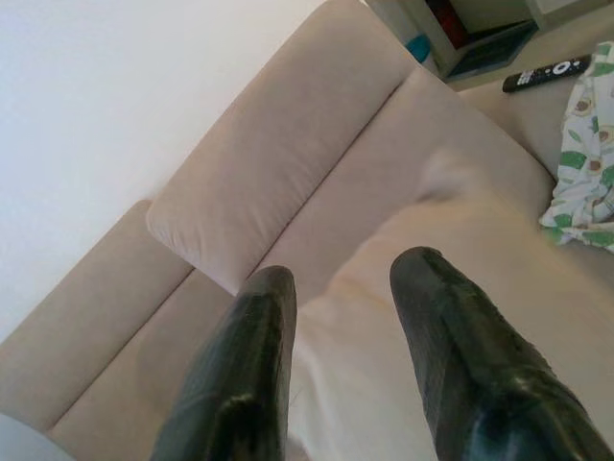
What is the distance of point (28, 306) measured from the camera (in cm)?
90.3

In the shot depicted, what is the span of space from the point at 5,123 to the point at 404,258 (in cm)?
102.9

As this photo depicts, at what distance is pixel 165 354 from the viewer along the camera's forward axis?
89.7 centimetres

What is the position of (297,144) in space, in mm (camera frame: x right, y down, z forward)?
(-24, -156, 705)

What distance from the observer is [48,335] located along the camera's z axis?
0.84 meters

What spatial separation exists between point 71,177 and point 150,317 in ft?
1.22

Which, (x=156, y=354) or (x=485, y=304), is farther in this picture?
(x=156, y=354)

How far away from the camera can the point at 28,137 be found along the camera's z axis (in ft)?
2.80

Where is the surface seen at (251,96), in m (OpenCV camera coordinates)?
(-0.107, -0.242, 0.701)

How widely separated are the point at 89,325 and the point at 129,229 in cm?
22.9

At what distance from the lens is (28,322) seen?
84.2 cm

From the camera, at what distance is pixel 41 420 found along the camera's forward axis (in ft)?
2.81

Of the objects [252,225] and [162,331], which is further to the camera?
[162,331]

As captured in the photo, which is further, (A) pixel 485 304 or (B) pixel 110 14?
(B) pixel 110 14

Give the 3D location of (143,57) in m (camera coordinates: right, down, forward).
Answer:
(-0.386, -0.400, 0.893)

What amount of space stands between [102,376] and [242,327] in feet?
3.24

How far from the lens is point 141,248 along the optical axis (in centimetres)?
88.2

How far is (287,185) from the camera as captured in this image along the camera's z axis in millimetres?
707

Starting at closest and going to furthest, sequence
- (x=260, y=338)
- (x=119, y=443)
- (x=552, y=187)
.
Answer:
(x=260, y=338), (x=552, y=187), (x=119, y=443)

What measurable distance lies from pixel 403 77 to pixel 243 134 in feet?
1.03

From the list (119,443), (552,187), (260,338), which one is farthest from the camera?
(119,443)

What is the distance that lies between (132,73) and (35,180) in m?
0.32

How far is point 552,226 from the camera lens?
2.227ft
